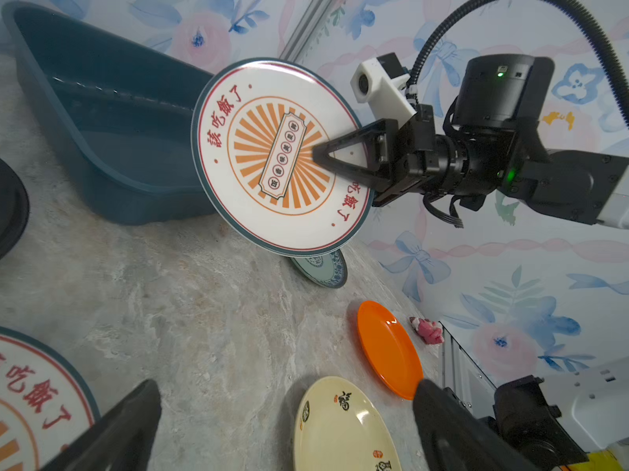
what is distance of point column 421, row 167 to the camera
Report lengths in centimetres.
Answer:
24.5 centimetres from the camera.
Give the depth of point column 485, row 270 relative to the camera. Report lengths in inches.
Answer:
24.9 inches or so.
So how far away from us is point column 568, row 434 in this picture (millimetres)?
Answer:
Depth: 331 millimetres.
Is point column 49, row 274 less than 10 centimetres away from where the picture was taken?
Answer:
Nope.
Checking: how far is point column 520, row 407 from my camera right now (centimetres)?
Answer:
It's roughly 35.9 centimetres from the lens.
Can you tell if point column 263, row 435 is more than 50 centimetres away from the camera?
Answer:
Nope.
